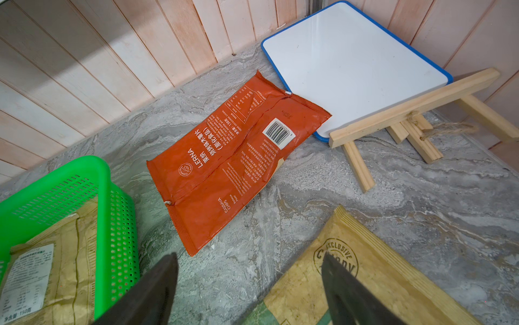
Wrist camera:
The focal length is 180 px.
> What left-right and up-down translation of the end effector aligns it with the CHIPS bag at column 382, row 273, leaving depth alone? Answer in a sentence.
The offset is 140mm right and 98mm down.
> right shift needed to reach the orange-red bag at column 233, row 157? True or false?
False.
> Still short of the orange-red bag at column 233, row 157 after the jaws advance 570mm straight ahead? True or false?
False.
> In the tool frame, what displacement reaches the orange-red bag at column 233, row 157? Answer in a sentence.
The gripper should go 32mm left, 55mm down and 233mm forward.
